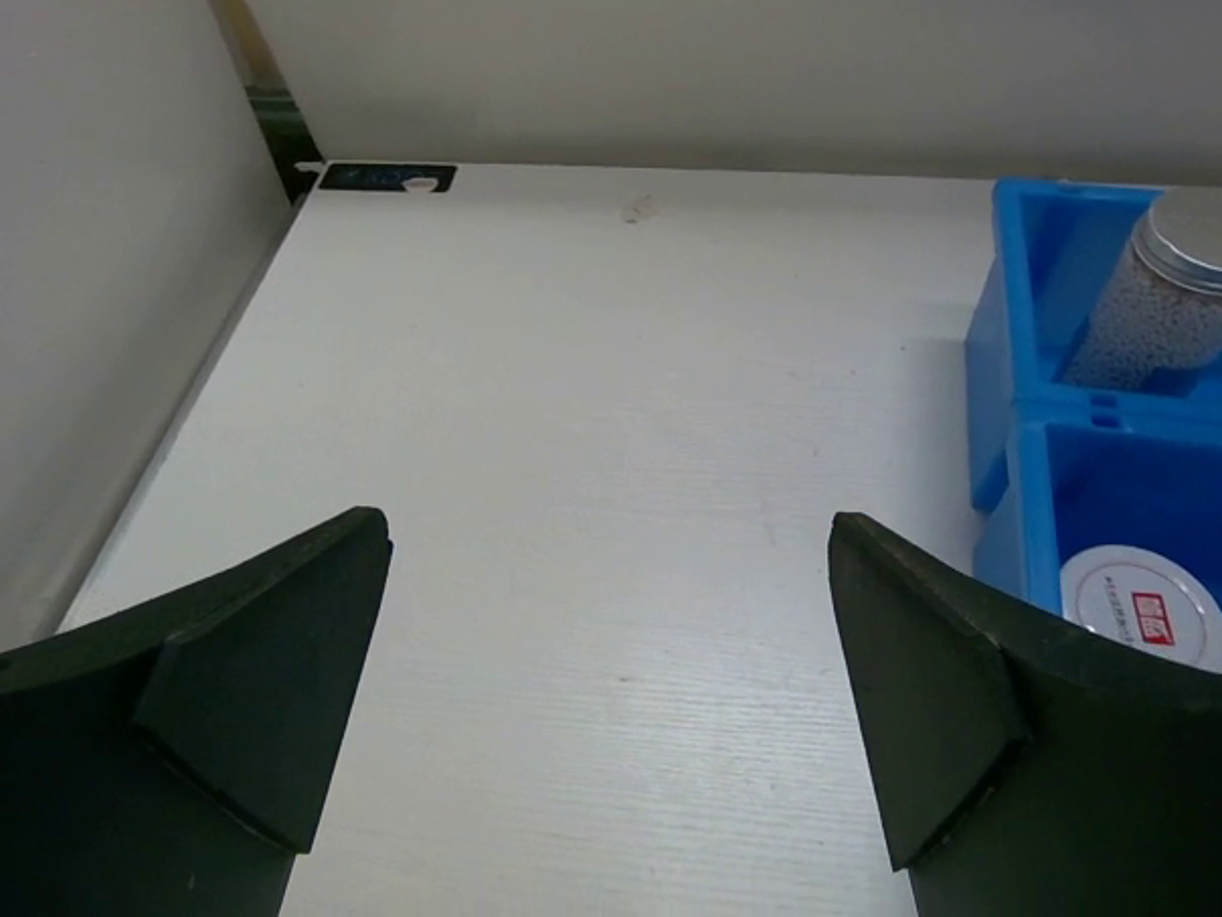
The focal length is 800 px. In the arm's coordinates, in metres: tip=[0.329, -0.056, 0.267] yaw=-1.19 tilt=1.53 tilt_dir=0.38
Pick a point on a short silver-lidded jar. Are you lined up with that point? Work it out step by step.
Short silver-lidded jar: at (1206, 249)
Where the gripper would land if lowered vertically: (638, 821)
Gap right in the picture ≈ 0.242 m
Gap up in the picture ≈ 0.184 m
Picture right, in the arm's axes = (cos(yaw), sin(yaw)) = (cos(-1.19), sin(-1.19)) = (0.372, -0.928)
Picture up, in the arm's axes = (-sin(yaw), cos(yaw)) = (0.928, 0.372)
Move = gap right * picture right + gap up * picture up = 0.242 * (0.372, -0.928) + 0.184 * (0.928, 0.372) = (0.261, -0.156) m
New position = tip + move = (0.329, -0.056) + (0.261, -0.156) = (0.590, -0.212) m
Length of the move = sqrt(0.261^2 + (-0.156)^2) = 0.304 m
Lined up (within 0.02 m)? 0.304 >= 0.02, so no
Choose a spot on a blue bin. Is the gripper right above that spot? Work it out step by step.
Blue bin: at (1059, 233)
Where the gripper would land if lowered vertically: (638, 821)
Gap right in the picture ≈ 0.232 m
Gap up in the picture ≈ 0.272 m
Picture right, in the arm's axes = (cos(yaw), sin(yaw)) = (cos(-1.19), sin(-1.19)) = (0.372, -0.928)
Picture up, in the arm's axes = (-sin(yaw), cos(yaw)) = (0.928, 0.372)
Move = gap right * picture right + gap up * picture up = 0.232 * (0.372, -0.928) + 0.272 * (0.928, 0.372) = (0.339, -0.114) m
New position = tip + move = (0.329, -0.056) + (0.339, -0.114) = (0.668, -0.170) m
Length of the move = sqrt(0.339^2 + (-0.114)^2) = 0.358 m
Lined up (within 0.02 m)? 0.358 >= 0.02, so no
